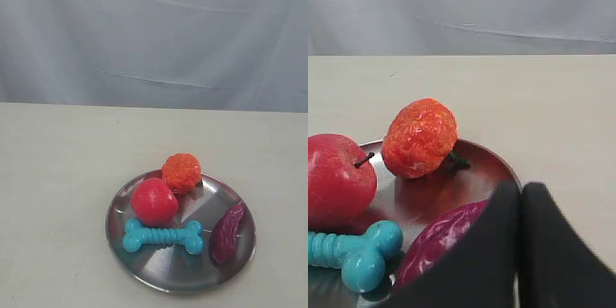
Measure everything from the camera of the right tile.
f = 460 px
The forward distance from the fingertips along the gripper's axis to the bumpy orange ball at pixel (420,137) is 11.3 inches.
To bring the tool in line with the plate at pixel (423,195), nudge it left.
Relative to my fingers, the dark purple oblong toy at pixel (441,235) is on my left.
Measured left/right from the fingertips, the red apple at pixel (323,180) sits 5.9 inches left.
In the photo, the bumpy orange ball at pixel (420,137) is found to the left of the gripper.
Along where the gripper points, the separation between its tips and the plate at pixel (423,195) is 10.9 inches.
